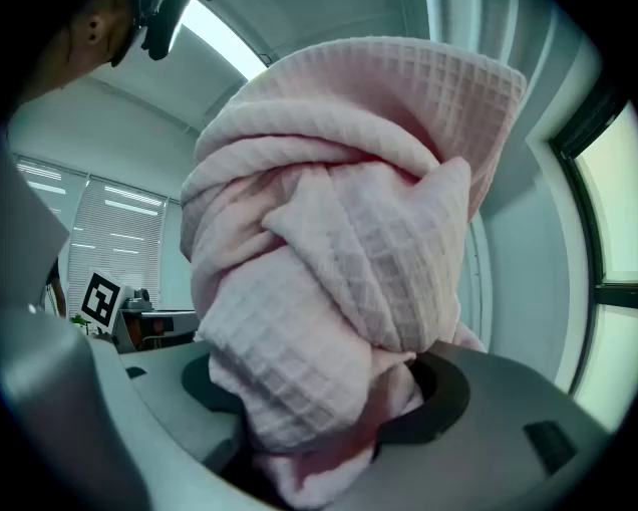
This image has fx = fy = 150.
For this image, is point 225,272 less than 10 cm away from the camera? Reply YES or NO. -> YES.
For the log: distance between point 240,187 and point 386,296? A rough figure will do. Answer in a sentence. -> It's about 10 cm.
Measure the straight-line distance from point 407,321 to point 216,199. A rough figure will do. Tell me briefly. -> Approximately 12 cm.
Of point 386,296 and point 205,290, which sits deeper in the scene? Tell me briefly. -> Point 205,290, I'd say.
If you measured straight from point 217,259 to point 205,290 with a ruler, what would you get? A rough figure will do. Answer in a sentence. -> I'd say 3 cm.
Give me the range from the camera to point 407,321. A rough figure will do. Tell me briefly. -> About 6 cm from the camera.
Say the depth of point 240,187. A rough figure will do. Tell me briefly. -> Depth: 8 cm.
